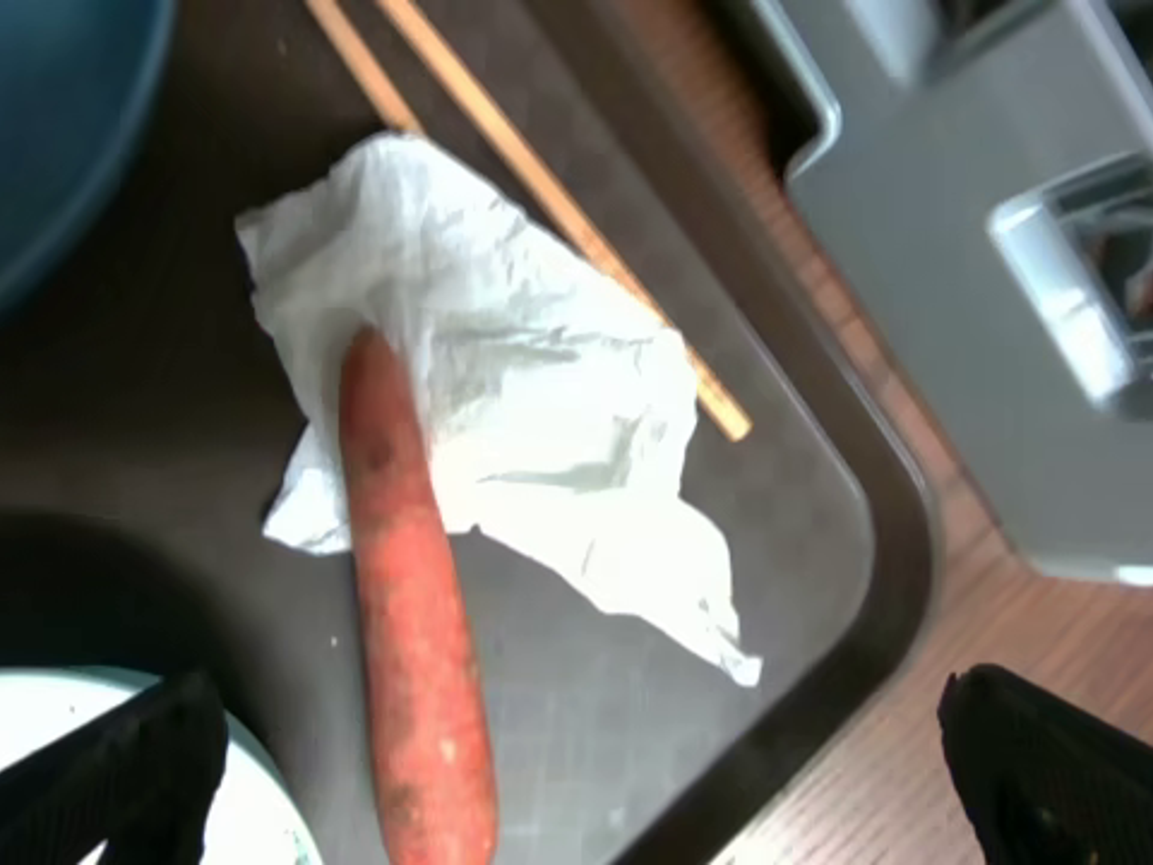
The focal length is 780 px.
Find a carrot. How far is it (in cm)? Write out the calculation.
Position in the image: (433, 777)
Opposite edges: (358, 601), (459, 591)
Size in the image = √((459 − 358)² + (601 − 591)²) = 101 px
Real size ≈ 2.3 cm
Distance from the camera = focal length × real size / size in the image = 780 × 2.3 / 101 = 17.8 cm
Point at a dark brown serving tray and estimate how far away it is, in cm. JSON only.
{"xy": [109, 416], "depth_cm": 18.4}
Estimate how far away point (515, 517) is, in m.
0.20
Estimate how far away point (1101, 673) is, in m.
0.27
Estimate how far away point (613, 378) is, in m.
0.20
